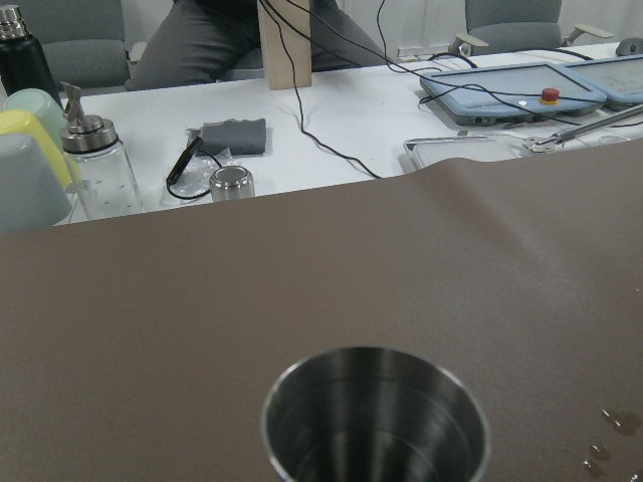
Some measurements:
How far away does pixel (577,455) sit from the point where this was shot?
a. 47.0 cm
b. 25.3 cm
b. 25.3 cm

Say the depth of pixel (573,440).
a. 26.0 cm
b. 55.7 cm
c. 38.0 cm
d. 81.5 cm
a. 26.0 cm

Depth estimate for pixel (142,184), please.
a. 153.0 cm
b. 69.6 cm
b. 69.6 cm

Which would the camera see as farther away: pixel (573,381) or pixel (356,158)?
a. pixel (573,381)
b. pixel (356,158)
b. pixel (356,158)

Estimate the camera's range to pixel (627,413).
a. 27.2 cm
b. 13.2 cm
a. 27.2 cm

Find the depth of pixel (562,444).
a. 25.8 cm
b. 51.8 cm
a. 25.8 cm

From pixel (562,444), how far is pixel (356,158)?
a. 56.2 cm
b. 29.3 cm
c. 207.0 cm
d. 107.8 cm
a. 56.2 cm

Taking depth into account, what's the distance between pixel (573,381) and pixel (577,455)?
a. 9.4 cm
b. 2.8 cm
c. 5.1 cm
c. 5.1 cm

